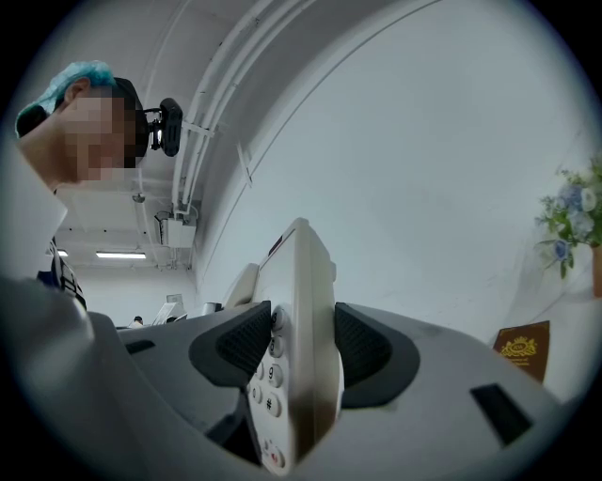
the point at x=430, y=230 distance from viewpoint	32.4 centimetres
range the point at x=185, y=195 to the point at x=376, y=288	233.5 centimetres
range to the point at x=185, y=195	163.6 centimetres
